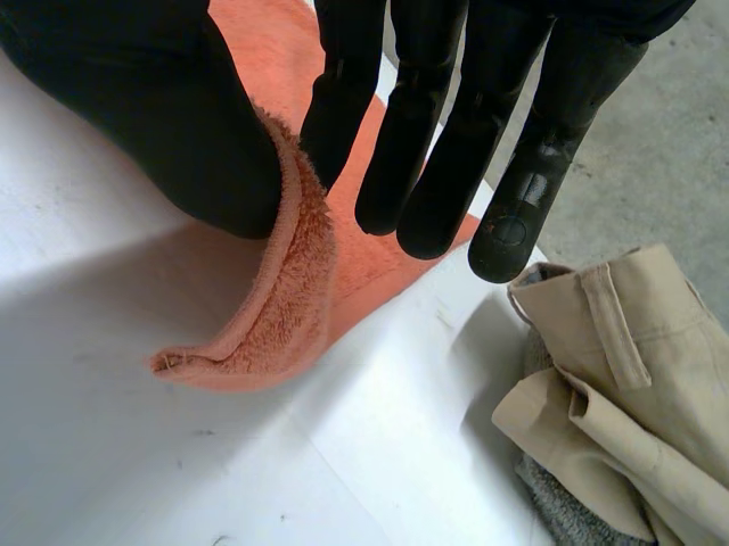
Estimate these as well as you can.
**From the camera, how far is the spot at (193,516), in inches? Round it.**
5 inches

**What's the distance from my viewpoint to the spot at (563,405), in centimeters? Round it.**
22 centimeters

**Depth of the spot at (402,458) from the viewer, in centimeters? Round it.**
21 centimeters

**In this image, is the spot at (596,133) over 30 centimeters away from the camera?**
yes

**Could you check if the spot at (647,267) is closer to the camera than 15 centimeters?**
no

